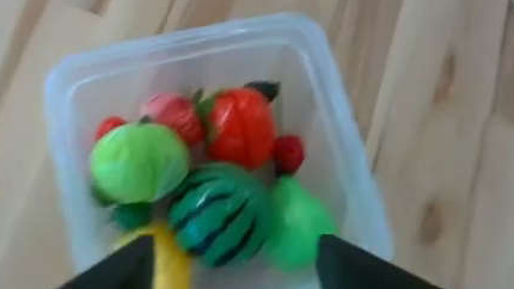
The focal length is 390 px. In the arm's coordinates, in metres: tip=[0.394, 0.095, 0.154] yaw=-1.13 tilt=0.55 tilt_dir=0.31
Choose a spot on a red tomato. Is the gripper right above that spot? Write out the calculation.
Red tomato: at (239, 127)
Spot straight below the gripper: (212, 260)
Offset right in the picture ≈ 0.017 m
Offset up in the picture ≈ 0.080 m
Picture right, in the arm's axes = (cos(yaw), sin(yaw)) = (cos(-1.13), sin(-1.13)) = (0.427, -0.904)
Picture up, in the arm's axes = (-sin(yaw), cos(yaw)) = (0.904, 0.427)
Move = offset right × picture right + offset up × picture up = 0.017 × (0.427, -0.904) + 0.080 × (0.904, 0.427) = (0.080, 0.019) m
New position = tip + move = (0.394, 0.095) + (0.080, 0.019) = (0.474, 0.114) m
Distance to move = √(0.080² + 0.019²) = 0.082 m
Lined up (within 0.02 m)? 0.082 ≥ 0.02, so no
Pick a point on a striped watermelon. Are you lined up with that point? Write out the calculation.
Striped watermelon: at (218, 208)
Spot straight below the gripper: (212, 260)
Offset right in the picture ≈ 0.002 m
Offset up in the picture ≈ 0.029 m
Picture right, in the arm's axes = (cos(yaw), sin(yaw)) = (cos(-1.13), sin(-1.13)) = (0.427, -0.904)
Picture up, in the arm's axes = (-sin(yaw), cos(yaw)) = (0.904, 0.427)
Move = offset right × picture right + offset up × picture up = 0.002 × (0.427, -0.904) + 0.029 × (0.904, 0.427) = (0.027, 0.011) m
New position = tip + move = (0.394, 0.095) + (0.027, 0.011) = (0.421, 0.106) m
Distance to move = √(0.027² + 0.011²) = 0.029 m
Lined up (within 0.02 m)? 0.029 ≥ 0.02, so no
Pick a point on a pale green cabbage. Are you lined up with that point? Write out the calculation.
Pale green cabbage: at (139, 164)
Spot straight below the gripper: (212, 260)
Offset right in the picture ≈ -0.041 m
Offset up in the picture ≈ 0.050 m
Picture right, in the arm's axes = (cos(yaw), sin(yaw)) = (cos(-1.13), sin(-1.13)) = (0.427, -0.904)
Picture up, in the arm's axes = (-sin(yaw), cos(yaw)) = (0.904, 0.427)
Move = offset right × picture right + offset up × picture up = -0.041 × (0.427, -0.904) + 0.050 × (0.904, 0.427) = (0.028, 0.058) m
New position = tip + move = (0.394, 0.095) + (0.028, 0.058) = (0.422, 0.153) m
Distance to move = √(0.028² + 0.058²) = 0.064 m
Lined up (within 0.02 m)? 0.064 ≥ 0.02, so no
